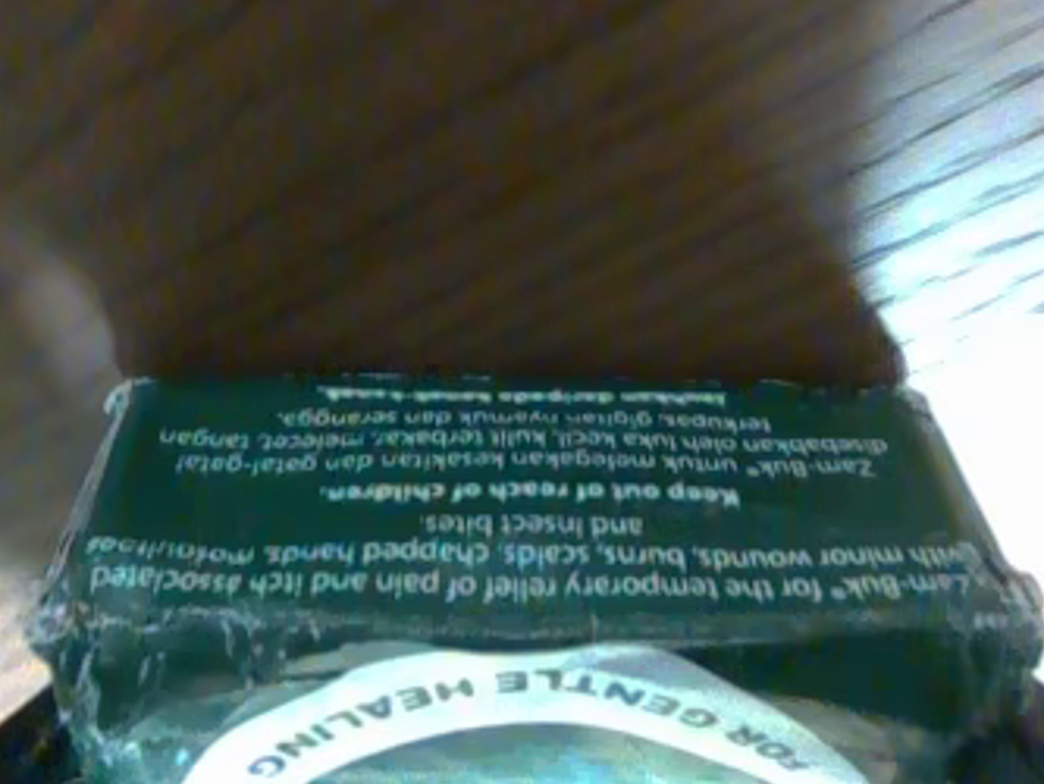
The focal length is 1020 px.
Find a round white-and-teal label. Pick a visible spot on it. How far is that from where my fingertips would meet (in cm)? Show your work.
Where the fingertips would meet: at (484, 695), depth ≈ 9.5 cm
Round white-and-teal label: at (512, 782), depth ≈ 6.5 cm
Ahead = object depth − fingertip depth = 6.5 − 9.5 = -3.0 cm
Right of the fingertips ≈ 0.2 cm
Down from the fingertips ≈ -0.6 cm
Straight-line distance = √(ahead² + right² + down²) = √((-3.0)² + 0.2² + (-0.6)²) = 3.1 cm
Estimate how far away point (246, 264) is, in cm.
7.6
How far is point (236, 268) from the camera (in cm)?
7.6
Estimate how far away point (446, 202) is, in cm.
7.4
